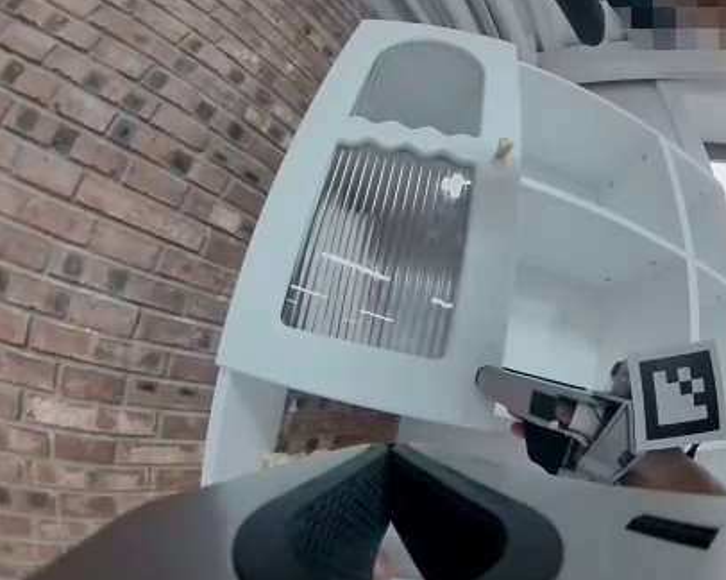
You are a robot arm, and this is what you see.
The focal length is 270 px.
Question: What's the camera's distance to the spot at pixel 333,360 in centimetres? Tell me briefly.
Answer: The spot at pixel 333,360 sits about 25.8 cm away.

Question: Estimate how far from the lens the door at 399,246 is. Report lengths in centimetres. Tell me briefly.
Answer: 29.1 cm, roughly.

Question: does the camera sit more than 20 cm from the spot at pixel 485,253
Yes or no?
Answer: Yes

